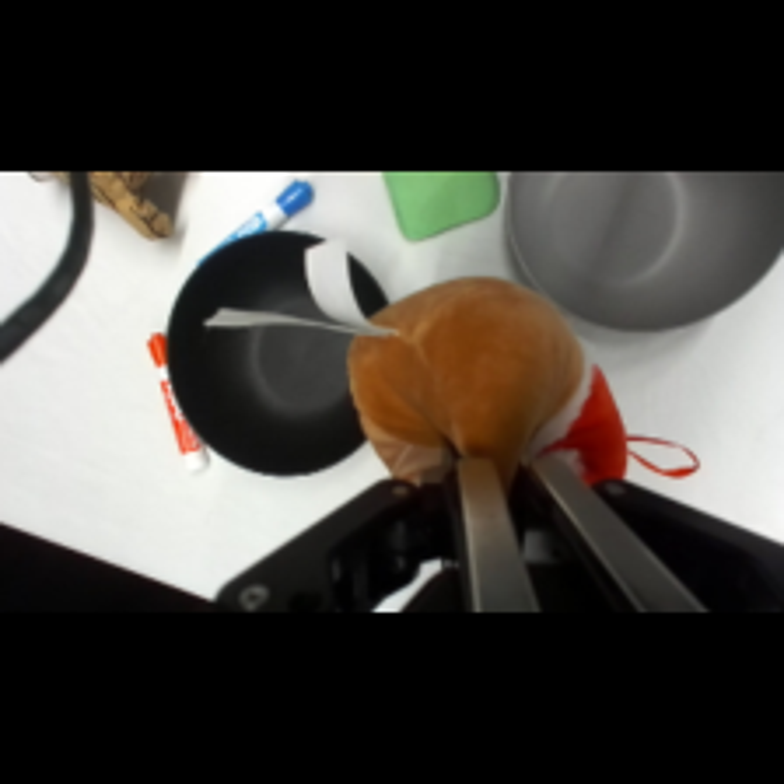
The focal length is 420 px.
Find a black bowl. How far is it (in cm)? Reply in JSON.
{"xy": [274, 400], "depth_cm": 36.8}
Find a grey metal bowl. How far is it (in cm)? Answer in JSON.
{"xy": [614, 250], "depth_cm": 32.0}
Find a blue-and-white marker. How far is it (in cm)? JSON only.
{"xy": [299, 194], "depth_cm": 33.5}
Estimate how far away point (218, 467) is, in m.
0.388
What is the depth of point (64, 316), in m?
0.386
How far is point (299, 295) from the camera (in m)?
0.352
